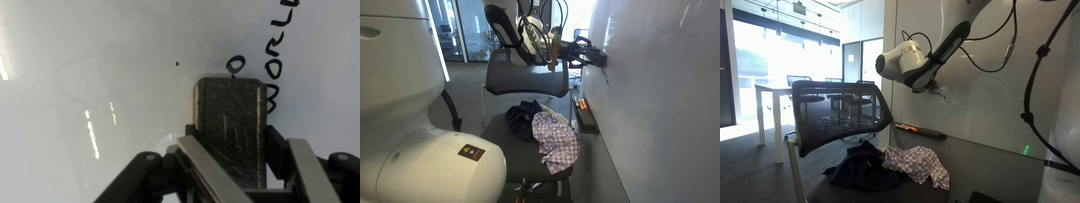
Question: which is deeper the spot at pixel (257, 43) or the duster seen at (230, 109)
Answer: The spot at pixel (257, 43).

Question: What's the camera depth reading for the spot at pixel (146, 36)? Roughly is fine.
Answer: About 0.17 m.

Question: How far is the spot at pixel (146, 36) located from the duster seen at (230, 109)? Roughly is fine.
Answer: About 0.08 m.

Question: I need to know if the spot at pixel (170, 2) is closer than 0.3 m to the camera.
Answer: Yes.

Question: Guess how far the spot at pixel (358, 83) is from the lens. Roughly is fine.
Answer: About 0.21 m.

Question: How far into the scene is the spot at pixel (334, 67), counting from the camera? Roughly is fine.
Answer: About 0.20 m.

Question: What's the straight distance from the spot at pixel (170, 2) over to the spot at pixel (153, 150)? Roughly is fine.
Answer: About 0.12 m.

Question: Taking depth into account, what's the distance between the spot at pixel (257, 43) and the spot at pixel (186, 106)? Roughly is fine.
Answer: About 0.08 m.

